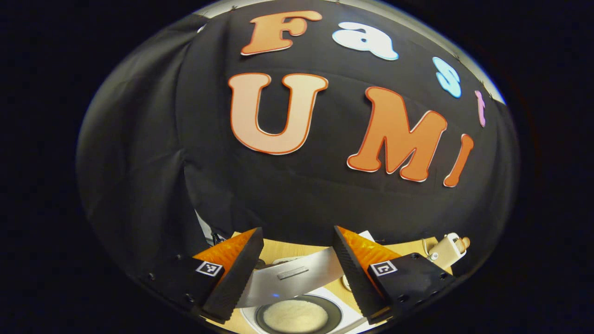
**Question:** Of the two, the spot at 259,199 and the spot at 320,103, which is closest to the camera?
[a] the spot at 320,103
[b] the spot at 259,199
**Answer:** a

**Question:** Now find how far the spot at 211,214 is from the spot at 320,103.
[a] 79.9 cm
[b] 171.1 cm
[c] 250.4 cm
[d] 117.0 cm
**Answer:** a

**Question:** Camera distance of the spot at 222,254?
[a] 4.1 cm
[b] 8.6 cm
[c] 37.4 cm
[d] 18.0 cm
**Answer:** b

**Question:** For this image, determine the depth of the spot at 371,147.
[a] 21.4 cm
[b] 42.3 cm
**Answer:** b

